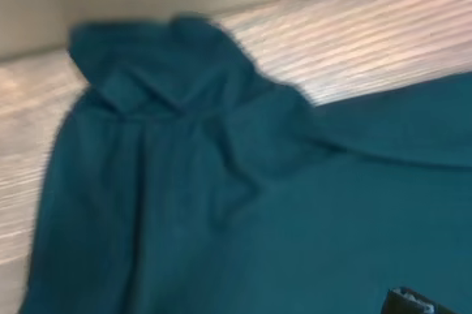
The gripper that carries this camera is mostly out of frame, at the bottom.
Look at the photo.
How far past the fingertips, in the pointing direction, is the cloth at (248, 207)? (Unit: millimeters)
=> About 224 mm
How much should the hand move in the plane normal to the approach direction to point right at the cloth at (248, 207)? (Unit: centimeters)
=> Right by 5.5 cm, then down by 12.3 cm
